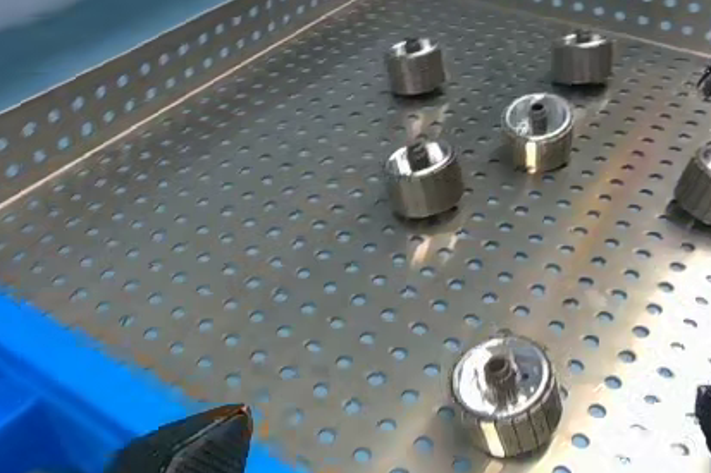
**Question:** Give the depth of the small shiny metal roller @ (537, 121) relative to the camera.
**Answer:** 35.0 centimetres.

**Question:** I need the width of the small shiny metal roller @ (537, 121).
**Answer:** 3.5 centimetres.

